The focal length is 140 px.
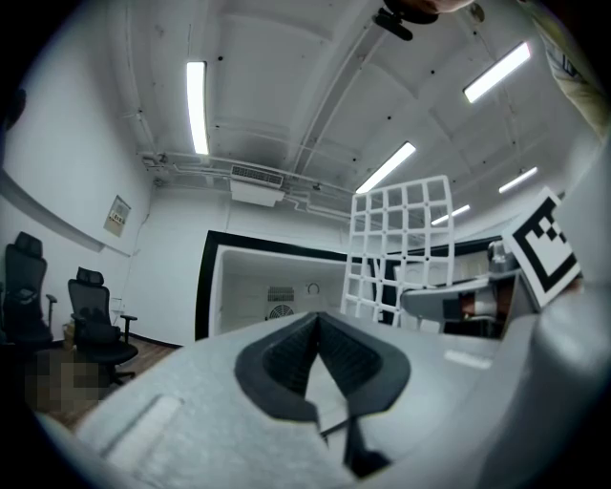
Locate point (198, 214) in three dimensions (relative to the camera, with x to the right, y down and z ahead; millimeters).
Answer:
(-2123, -566, 2355)

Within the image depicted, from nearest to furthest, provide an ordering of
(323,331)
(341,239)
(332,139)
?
(323,331), (332,139), (341,239)

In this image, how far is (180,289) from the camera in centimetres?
190.8

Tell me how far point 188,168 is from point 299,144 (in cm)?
206.1

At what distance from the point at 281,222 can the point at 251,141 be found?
1626mm

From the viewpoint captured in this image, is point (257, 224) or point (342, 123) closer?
point (342, 123)

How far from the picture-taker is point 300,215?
3198 millimetres

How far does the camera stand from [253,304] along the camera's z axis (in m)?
0.40

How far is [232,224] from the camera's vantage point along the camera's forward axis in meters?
2.58

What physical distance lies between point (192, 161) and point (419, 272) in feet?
11.04

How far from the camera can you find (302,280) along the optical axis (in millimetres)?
507

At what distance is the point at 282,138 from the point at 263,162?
652 millimetres

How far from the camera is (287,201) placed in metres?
3.09

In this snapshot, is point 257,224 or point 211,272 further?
point 257,224

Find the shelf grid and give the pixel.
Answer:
[401,249]

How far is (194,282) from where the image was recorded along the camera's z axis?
204.2cm

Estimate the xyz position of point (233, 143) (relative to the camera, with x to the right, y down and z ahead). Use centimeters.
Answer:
(-130.0, -174.1, 204.2)

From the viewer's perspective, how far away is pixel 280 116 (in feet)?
5.55
